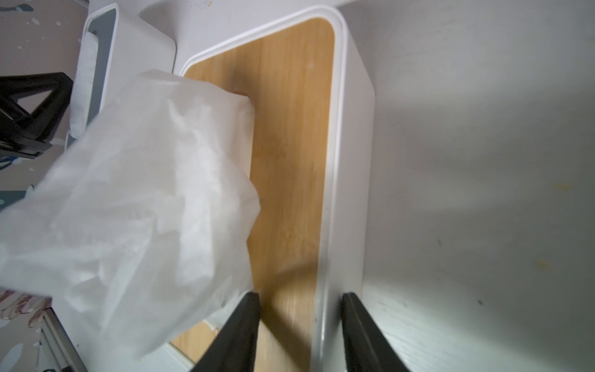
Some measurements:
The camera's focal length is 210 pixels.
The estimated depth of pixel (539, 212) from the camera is 4 in.
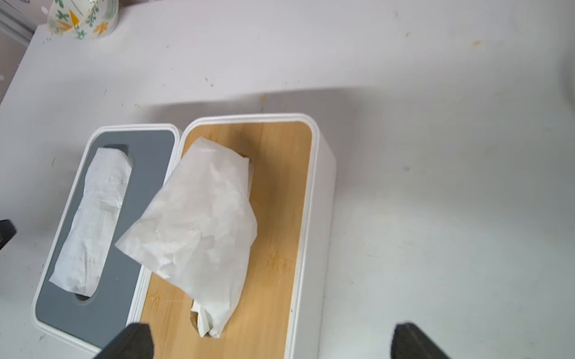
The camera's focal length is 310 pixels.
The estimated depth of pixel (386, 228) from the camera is 9 in.
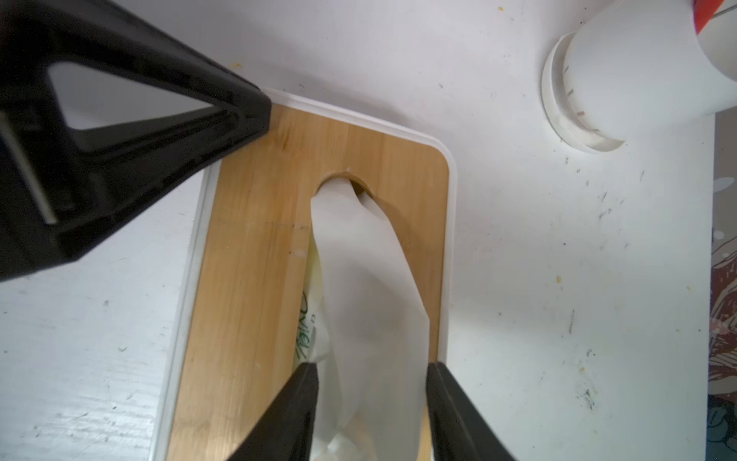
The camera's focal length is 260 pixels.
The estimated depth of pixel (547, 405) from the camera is 9 in.
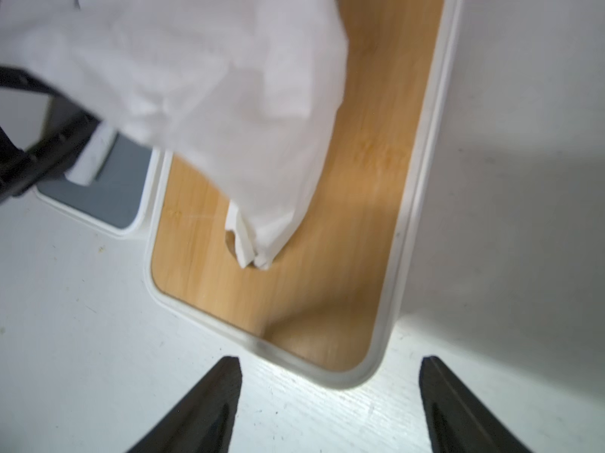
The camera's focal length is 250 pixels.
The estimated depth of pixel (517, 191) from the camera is 5 in.
